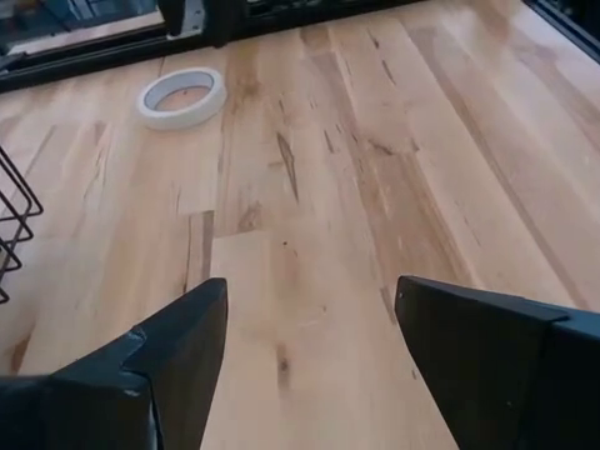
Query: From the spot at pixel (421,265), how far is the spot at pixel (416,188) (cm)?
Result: 7
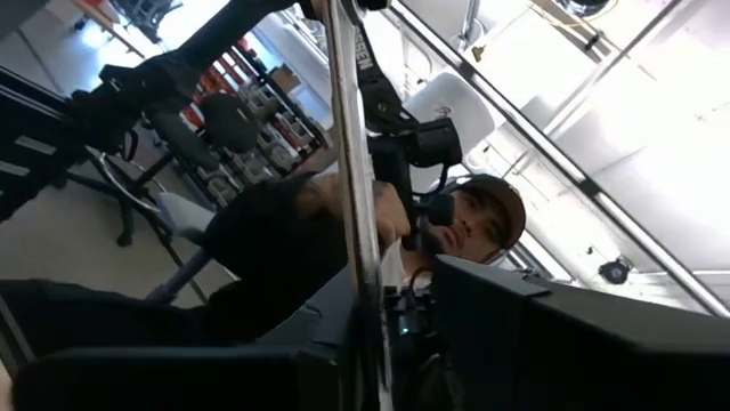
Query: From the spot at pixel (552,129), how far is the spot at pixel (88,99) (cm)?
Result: 294
